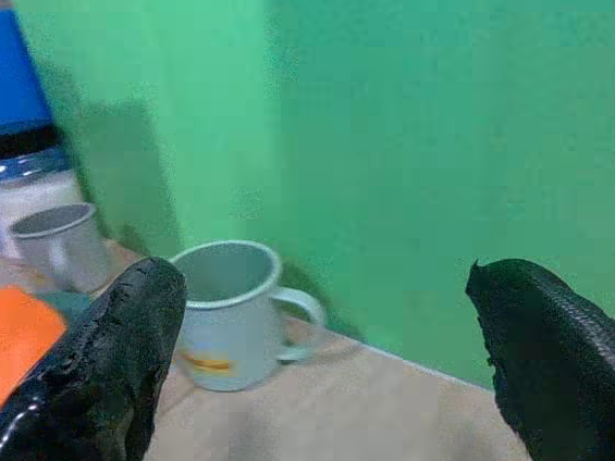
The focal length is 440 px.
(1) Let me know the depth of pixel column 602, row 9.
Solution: 17 cm
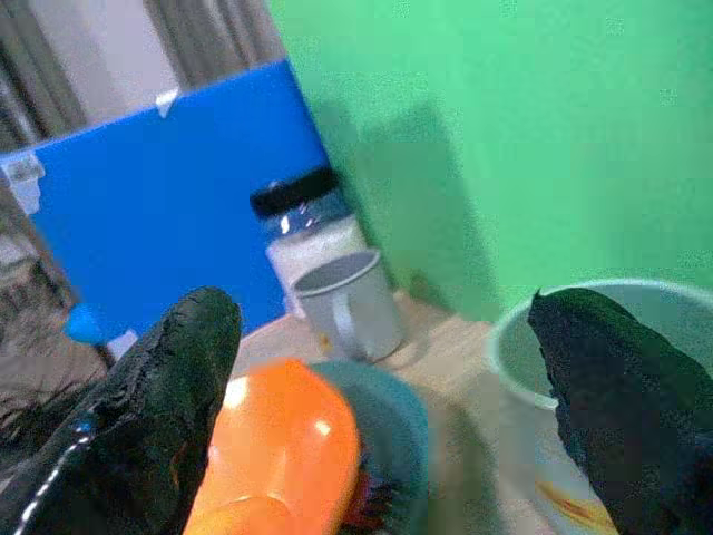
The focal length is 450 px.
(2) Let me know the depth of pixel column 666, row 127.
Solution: 18 cm
